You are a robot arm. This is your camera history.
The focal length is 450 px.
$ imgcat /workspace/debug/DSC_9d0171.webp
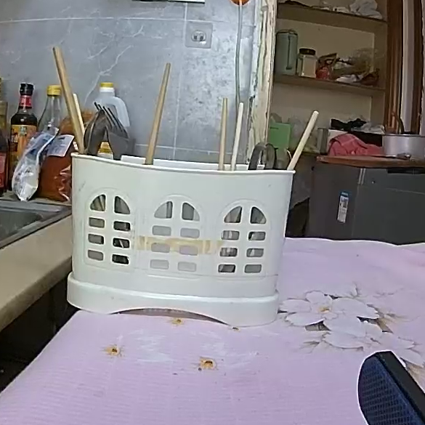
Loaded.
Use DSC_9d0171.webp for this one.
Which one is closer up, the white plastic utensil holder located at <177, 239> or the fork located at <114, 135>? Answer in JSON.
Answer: {"result": "white plastic utensil holder"}
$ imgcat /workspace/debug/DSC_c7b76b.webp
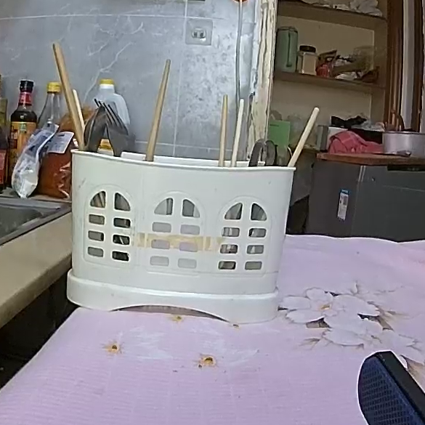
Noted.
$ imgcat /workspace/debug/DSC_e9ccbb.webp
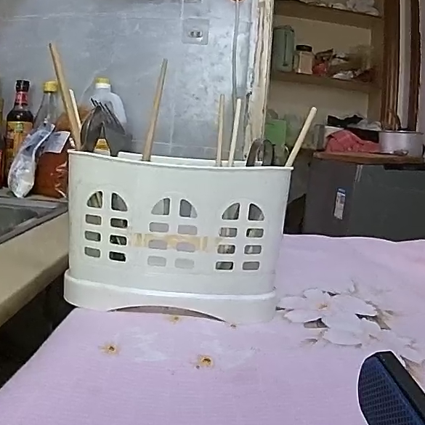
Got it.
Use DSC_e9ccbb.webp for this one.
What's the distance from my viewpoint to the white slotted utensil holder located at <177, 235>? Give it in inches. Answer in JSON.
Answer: {"result_in": 13.3}
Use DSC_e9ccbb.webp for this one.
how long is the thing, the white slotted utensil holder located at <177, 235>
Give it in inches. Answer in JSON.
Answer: {"result_in": 6.7}
